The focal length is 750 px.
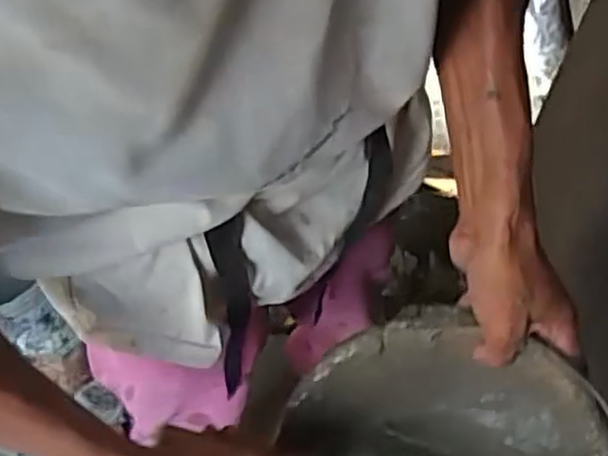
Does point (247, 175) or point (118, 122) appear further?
point (247, 175)

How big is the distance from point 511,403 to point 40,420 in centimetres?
40.2

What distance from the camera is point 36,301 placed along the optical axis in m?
1.22

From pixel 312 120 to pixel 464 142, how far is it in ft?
0.40

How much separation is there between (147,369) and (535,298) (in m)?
0.36

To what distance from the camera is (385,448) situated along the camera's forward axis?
0.62m

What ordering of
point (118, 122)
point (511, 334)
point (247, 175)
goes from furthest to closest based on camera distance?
point (511, 334), point (247, 175), point (118, 122)

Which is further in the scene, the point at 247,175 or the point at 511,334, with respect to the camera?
the point at 511,334

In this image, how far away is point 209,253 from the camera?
0.52 m

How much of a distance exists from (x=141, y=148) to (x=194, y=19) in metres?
0.09

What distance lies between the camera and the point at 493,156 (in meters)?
0.47

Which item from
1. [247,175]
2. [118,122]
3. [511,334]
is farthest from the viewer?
[511,334]

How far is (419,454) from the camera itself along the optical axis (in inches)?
24.73

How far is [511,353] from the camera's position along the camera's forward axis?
19.41 inches

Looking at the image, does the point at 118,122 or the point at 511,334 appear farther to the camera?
the point at 511,334

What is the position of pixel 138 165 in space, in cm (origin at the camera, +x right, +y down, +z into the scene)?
(-7.7, -2.8, 35.2)

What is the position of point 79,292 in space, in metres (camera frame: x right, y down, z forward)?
(-0.160, 0.046, 0.523)

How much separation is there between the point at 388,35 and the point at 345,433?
35.2 cm

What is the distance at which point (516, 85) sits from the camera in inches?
18.34

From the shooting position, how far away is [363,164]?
1.843ft

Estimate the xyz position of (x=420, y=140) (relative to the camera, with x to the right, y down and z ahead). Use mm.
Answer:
(96, -71, 639)

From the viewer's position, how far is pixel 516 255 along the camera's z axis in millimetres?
464

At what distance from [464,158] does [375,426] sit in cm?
26.6
